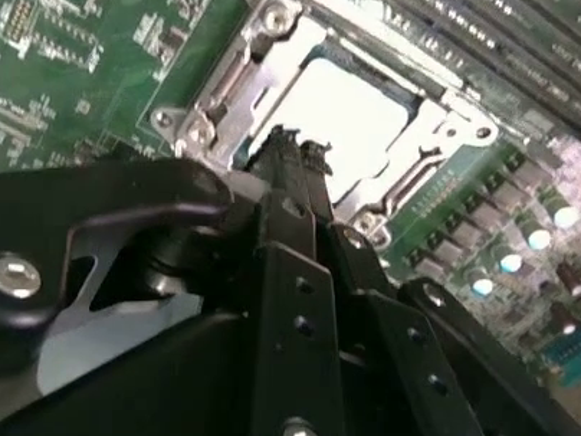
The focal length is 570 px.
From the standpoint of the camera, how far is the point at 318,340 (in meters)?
0.08

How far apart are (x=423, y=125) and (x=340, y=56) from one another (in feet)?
0.12

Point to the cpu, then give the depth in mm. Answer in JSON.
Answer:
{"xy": [351, 117], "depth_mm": 186}

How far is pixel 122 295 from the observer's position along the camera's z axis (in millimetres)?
103

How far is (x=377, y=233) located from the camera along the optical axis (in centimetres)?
22.3

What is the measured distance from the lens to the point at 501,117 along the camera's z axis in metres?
0.20

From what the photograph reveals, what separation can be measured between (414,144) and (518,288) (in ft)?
0.29

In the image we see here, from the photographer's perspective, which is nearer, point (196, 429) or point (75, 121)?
point (196, 429)

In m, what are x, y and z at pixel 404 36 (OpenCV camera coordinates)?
(0.035, -0.056, 0.177)

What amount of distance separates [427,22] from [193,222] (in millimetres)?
109

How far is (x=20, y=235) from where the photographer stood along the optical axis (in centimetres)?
7.4

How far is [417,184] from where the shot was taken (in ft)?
0.67

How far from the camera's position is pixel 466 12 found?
17.3cm

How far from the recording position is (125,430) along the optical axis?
6.2 centimetres

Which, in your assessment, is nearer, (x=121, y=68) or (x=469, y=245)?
(x=121, y=68)

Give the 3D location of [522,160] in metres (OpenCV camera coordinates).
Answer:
(0.081, -0.020, 0.204)

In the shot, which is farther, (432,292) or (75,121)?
(75,121)

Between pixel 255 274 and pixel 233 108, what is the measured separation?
99mm
